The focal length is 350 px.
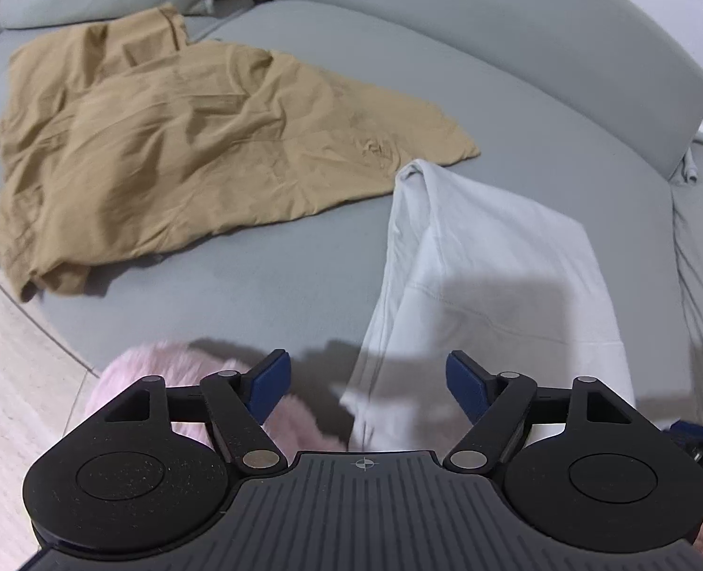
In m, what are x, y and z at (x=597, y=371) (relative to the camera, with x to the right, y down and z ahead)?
(0.198, 0.071, 0.228)

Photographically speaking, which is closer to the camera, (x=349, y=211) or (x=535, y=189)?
(x=349, y=211)

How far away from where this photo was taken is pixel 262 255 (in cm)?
22.7

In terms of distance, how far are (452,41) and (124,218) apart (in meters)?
0.566

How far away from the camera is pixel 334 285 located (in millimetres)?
230

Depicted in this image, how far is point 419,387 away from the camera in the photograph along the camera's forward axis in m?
0.199

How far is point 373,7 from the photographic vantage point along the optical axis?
471 mm

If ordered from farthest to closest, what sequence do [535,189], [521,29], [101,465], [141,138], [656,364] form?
[521,29] → [535,189] → [656,364] → [141,138] → [101,465]

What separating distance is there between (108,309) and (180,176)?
105mm

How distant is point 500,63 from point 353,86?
0.327m

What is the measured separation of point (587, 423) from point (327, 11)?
2.075 feet

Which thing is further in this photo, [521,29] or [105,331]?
[521,29]

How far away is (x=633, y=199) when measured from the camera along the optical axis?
0.377 meters

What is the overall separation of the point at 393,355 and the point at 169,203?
0.572 feet

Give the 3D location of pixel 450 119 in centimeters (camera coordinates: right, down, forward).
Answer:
(10.8, -18.5, 35.0)

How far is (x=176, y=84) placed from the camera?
0.220 meters

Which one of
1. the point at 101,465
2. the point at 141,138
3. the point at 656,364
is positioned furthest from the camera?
the point at 656,364

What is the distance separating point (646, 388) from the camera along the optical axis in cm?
22.9

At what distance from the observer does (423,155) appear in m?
0.312

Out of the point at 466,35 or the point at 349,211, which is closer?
the point at 349,211

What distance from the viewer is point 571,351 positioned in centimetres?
23.5

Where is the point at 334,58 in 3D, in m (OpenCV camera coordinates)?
(-0.024, -0.288, 0.382)

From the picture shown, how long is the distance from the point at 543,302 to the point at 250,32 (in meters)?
0.506
